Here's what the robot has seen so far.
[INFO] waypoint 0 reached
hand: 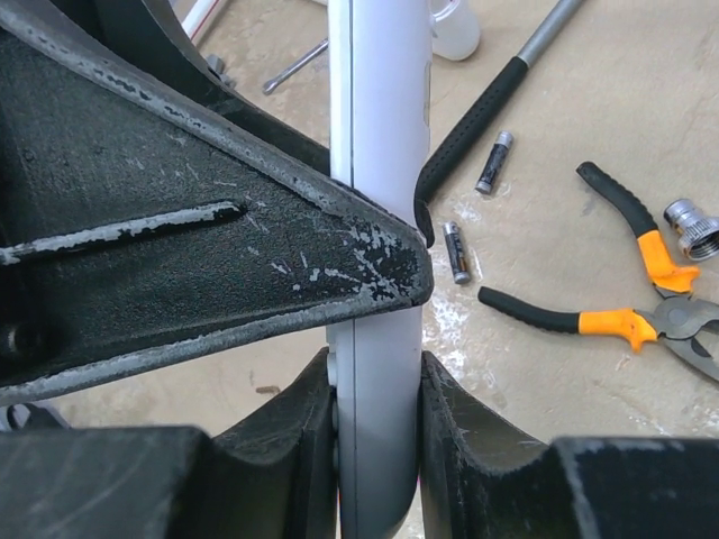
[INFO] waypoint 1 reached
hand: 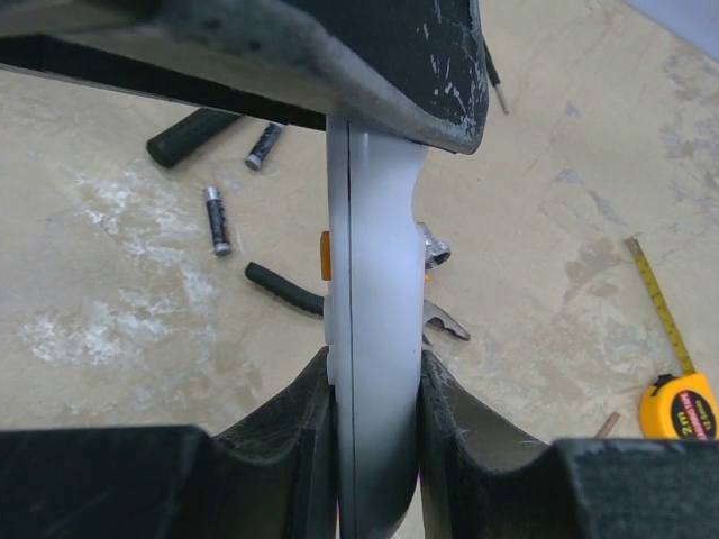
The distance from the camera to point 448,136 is nine centimetres.
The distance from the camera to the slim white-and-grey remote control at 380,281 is nine centimetres.
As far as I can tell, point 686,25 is fifty-one centimetres from the camera.
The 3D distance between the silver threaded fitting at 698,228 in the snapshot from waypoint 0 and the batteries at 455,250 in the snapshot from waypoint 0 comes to thirteen centimetres.
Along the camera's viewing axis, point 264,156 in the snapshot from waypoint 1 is thirty-two centimetres out.
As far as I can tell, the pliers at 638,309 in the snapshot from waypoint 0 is twenty-four centimetres from the camera.
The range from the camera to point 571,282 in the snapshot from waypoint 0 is twenty-seven centimetres.
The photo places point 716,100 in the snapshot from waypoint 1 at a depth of forty-eight centimetres.
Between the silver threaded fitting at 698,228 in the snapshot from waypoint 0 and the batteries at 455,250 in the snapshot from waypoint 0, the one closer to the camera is the silver threaded fitting.
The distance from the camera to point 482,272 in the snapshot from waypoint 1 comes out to thirty-four centimetres.
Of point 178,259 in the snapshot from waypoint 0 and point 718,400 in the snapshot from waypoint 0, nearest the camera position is point 178,259 in the snapshot from waypoint 0.
